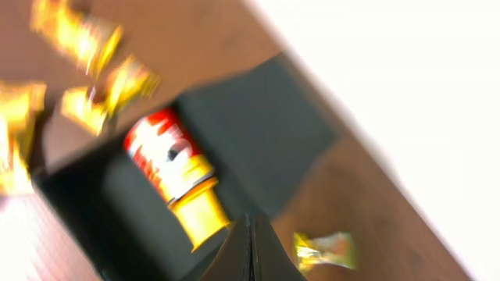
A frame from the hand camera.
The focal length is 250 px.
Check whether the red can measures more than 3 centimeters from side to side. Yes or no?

yes

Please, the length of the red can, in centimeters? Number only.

9.8

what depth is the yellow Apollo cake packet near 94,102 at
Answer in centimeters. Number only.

32.4

